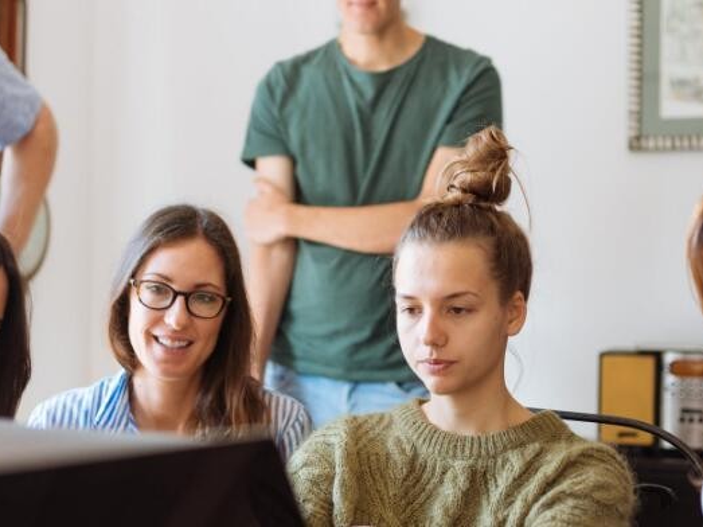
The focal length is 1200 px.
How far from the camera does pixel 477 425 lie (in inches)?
61.8

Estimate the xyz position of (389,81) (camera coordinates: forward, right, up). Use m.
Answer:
(2.35, 0.07, 0.36)

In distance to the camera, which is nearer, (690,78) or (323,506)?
(323,506)

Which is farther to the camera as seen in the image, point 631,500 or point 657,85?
point 657,85

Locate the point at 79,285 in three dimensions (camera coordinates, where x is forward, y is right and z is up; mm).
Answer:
(3649, -832, -68)

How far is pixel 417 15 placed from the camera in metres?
3.44

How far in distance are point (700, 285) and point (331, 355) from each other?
104 cm

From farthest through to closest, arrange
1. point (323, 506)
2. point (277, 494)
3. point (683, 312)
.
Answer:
point (683, 312) > point (323, 506) > point (277, 494)

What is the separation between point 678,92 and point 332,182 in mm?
1344

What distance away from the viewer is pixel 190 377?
6.20 ft

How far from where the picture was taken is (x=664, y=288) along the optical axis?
330 centimetres

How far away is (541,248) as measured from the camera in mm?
3366

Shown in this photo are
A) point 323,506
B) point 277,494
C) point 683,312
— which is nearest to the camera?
point 277,494

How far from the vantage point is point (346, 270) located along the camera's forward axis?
2338 millimetres

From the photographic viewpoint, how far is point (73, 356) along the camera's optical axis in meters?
3.63

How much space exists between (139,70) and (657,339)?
1.73 meters

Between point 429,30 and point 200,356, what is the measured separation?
1.84 metres

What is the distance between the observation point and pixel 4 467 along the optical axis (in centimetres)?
86

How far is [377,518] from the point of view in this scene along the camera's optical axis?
150 centimetres

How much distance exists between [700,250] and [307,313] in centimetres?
111

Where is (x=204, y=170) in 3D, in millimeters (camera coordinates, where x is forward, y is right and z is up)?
(3629, -444, 283)

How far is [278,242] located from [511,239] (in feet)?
2.82

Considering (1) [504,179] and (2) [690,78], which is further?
(2) [690,78]
